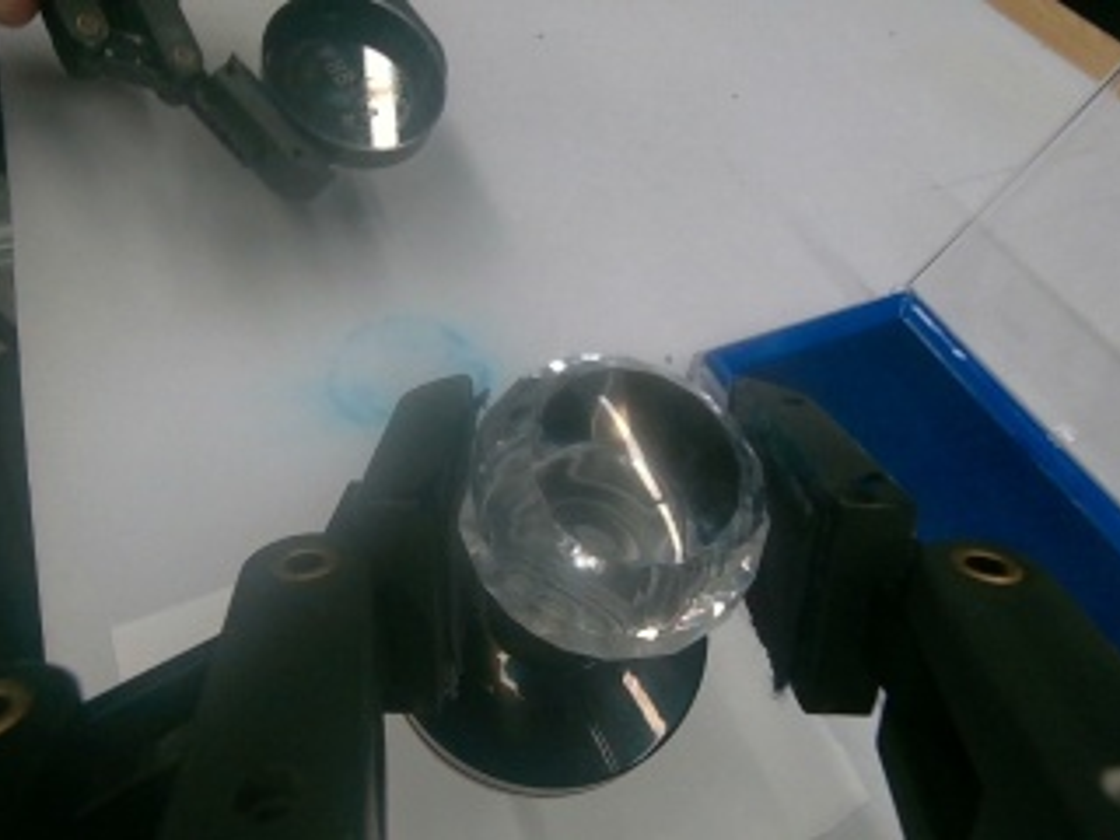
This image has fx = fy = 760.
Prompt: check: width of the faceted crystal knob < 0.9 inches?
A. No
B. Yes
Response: A

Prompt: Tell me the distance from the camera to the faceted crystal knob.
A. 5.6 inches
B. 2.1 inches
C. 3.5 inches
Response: C

